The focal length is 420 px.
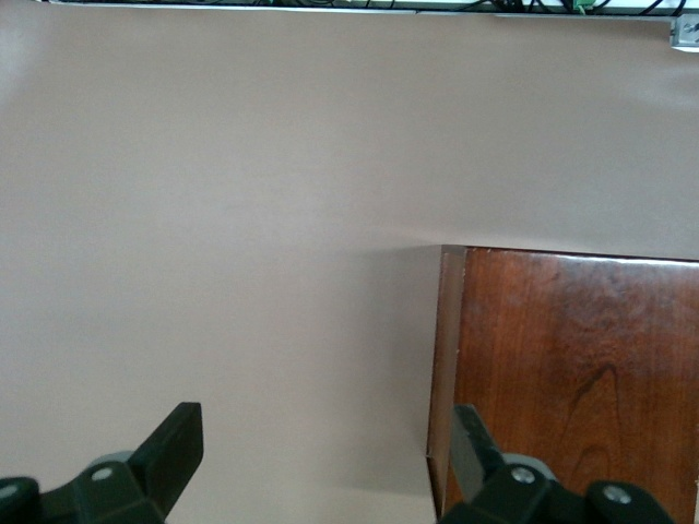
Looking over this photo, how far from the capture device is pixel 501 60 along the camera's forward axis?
24.80 inches

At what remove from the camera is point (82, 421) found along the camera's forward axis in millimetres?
719

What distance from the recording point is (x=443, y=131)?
2.109 ft

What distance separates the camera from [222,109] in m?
0.670

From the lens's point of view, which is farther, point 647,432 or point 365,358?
point 365,358

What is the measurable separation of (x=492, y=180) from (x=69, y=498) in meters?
0.635

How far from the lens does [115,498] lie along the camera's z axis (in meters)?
0.098

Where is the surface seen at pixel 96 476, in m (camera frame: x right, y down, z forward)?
(-0.064, 0.053, 0.105)

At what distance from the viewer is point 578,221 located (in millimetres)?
634

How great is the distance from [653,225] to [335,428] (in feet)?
1.898

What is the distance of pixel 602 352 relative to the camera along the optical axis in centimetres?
43.8

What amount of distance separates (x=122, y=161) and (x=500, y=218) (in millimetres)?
612

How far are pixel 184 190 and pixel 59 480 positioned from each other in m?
0.550

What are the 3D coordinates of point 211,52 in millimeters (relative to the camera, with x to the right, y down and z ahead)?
(-224, -339, 666)

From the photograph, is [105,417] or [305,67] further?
[105,417]

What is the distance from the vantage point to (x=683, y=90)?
61.3cm

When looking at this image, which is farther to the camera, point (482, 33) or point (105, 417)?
point (105, 417)

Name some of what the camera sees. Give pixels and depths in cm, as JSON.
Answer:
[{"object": "box", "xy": [579, 372], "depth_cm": 44.1}]
